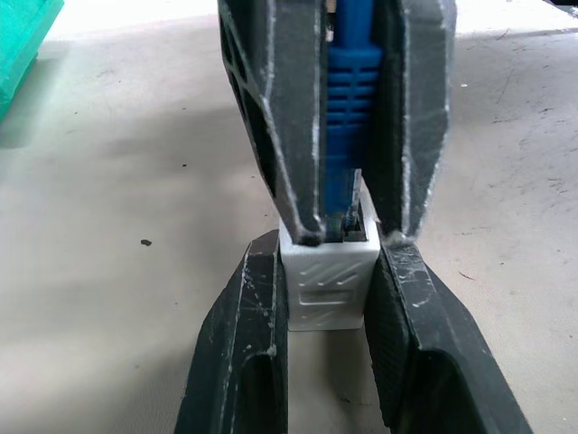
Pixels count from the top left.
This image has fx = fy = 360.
Report the depth value at the white coupler. (in cm)
About 7.9 centimetres.

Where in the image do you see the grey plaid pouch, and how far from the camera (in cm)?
I can't see the grey plaid pouch here.

